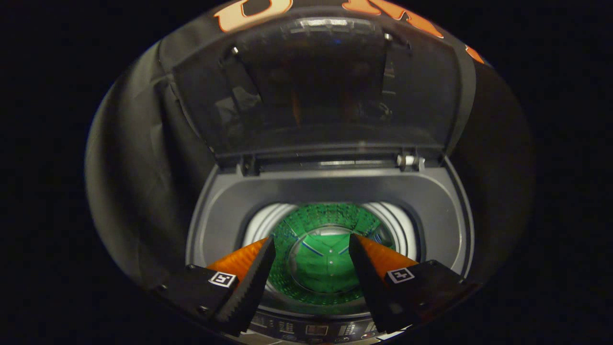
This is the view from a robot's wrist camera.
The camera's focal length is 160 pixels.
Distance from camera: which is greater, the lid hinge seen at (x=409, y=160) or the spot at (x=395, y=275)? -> the lid hinge seen at (x=409, y=160)
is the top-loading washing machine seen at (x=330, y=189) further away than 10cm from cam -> yes
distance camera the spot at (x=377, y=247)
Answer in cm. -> about 11.1cm
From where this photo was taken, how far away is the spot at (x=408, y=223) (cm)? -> about 21.7cm
